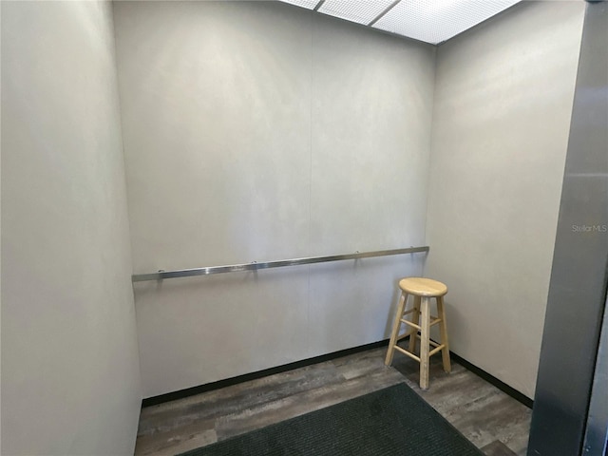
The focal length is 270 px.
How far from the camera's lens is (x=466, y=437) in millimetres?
1569

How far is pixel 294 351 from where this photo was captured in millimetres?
2143

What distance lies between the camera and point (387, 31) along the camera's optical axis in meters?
2.04

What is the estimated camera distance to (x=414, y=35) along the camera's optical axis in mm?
2039

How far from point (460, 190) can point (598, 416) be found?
1.52 meters

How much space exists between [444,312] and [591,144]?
4.89ft

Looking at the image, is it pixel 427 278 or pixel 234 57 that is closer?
pixel 234 57

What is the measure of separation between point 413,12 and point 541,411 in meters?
2.33

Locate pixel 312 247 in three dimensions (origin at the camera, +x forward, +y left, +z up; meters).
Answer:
(2.06, -0.06, -0.15)

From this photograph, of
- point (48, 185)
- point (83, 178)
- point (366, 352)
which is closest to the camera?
point (48, 185)

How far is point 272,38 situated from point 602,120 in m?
1.72

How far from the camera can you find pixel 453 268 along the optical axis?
2262mm

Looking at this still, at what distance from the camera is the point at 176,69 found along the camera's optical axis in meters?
1.56

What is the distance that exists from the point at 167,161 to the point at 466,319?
8.10 ft

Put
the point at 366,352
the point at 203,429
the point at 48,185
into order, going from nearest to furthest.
the point at 48,185 < the point at 203,429 < the point at 366,352

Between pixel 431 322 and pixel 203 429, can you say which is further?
pixel 431 322

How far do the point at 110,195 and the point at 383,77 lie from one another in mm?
2021

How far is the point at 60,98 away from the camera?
2.54 feet

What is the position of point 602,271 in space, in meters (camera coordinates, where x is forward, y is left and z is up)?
(1.01, -1.12, -0.16)

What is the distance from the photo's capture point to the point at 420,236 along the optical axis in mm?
2469

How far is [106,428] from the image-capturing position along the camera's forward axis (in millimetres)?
1017

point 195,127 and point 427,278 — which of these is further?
point 427,278

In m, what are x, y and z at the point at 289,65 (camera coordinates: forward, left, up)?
(1.81, 0.10, 1.10)
